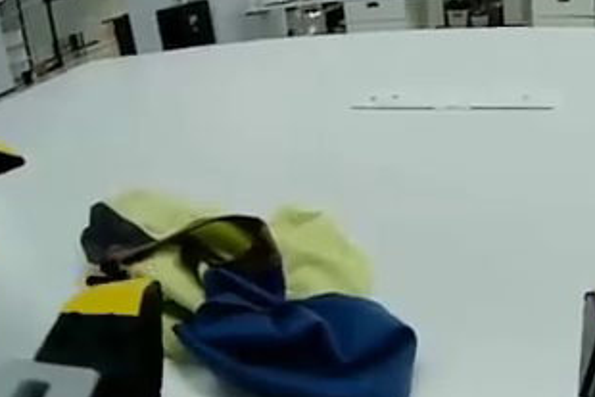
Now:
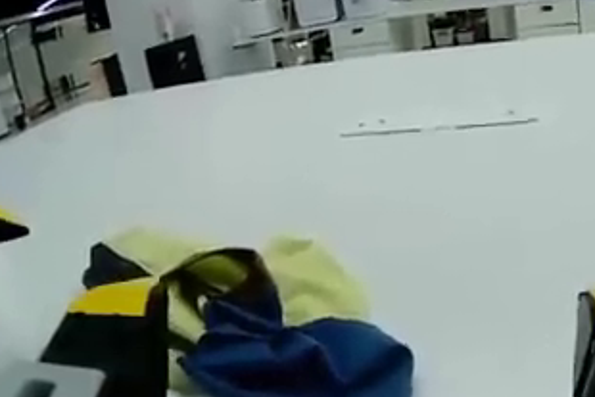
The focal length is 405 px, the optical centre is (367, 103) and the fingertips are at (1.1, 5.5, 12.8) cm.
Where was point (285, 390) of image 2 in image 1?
[285, 366]
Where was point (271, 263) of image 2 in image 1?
[277, 233]
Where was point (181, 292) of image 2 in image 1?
[181, 258]
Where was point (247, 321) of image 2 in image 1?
[249, 292]
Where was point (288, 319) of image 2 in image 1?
[291, 292]
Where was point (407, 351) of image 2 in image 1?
[411, 334]
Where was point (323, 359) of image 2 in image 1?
[325, 336]
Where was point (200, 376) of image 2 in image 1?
[198, 348]
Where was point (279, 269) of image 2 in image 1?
[284, 240]
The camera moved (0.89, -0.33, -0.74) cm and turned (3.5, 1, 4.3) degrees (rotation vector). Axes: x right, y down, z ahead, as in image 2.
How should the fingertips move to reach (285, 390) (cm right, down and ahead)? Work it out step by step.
In image 1: (285, 366)
Lens distortion: too large to triangulate
Estimated depth ≈ 17.5 cm
Right of the camera ≈ -4.4 cm
Down from the camera ≈ 15.4 cm
From the fingertips = (right, down, depth) − fingertips = (-4.4, 15.4, 17.5) − (1.1, 5.5, 12.8) = (-5.5, 9.9, 4.7) cm
Would closing now pinch that exact spot? no
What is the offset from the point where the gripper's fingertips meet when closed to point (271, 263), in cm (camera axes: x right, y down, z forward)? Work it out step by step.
In image 1: (277, 233)
Lens distortion: too large to triangulate
Estimated depth ≈ 31.6 cm
Right of the camera ≈ -8.0 cm
Down from the camera ≈ 13.5 cm
From the fingertips = (right, down, depth) − fingertips = (-8.0, 13.5, 31.6) − (1.1, 5.5, 12.8) = (-9.1, 8.0, 18.8) cm
Would closing now pinch that exact spot? no
